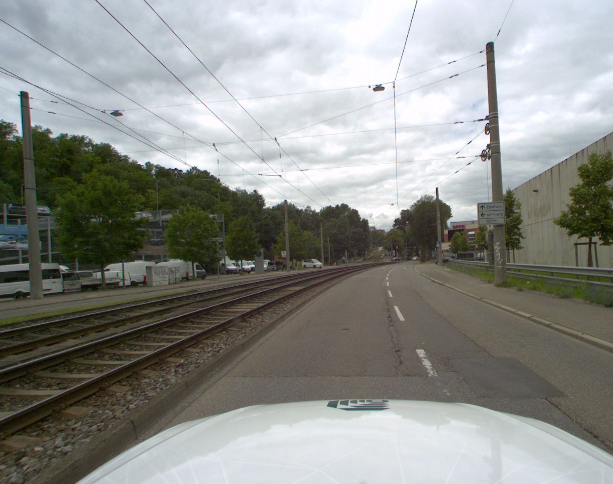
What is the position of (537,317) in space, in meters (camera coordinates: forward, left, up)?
(8.20, -5.50, -1.77)

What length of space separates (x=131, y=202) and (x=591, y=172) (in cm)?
2932

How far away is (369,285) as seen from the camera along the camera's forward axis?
21.0 m

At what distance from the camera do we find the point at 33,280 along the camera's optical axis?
25.9 meters

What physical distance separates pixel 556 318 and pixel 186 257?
119 ft

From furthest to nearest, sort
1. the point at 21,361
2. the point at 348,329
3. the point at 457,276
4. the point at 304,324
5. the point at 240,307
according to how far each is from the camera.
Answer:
the point at 457,276
the point at 240,307
the point at 304,324
the point at 348,329
the point at 21,361

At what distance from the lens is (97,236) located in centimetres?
2755

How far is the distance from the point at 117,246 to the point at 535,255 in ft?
112

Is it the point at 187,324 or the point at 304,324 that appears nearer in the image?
the point at 304,324

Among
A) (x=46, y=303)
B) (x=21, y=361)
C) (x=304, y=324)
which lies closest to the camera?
(x=21, y=361)

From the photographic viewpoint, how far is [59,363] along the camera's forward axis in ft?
20.5

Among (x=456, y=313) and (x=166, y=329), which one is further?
(x=456, y=313)

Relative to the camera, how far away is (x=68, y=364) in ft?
20.7

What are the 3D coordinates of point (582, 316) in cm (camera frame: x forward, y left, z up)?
(785, -640, -170)

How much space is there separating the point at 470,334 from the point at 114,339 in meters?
6.86

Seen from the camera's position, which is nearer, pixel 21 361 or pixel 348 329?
pixel 21 361

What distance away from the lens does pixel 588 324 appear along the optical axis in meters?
7.00

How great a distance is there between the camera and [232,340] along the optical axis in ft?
22.5

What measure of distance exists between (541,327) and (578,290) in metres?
5.04

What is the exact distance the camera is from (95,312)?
1280 cm

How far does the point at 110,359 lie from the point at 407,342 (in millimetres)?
5125

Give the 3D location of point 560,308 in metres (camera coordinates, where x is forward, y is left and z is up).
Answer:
(9.03, -6.72, -1.73)

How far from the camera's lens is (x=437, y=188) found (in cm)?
5229
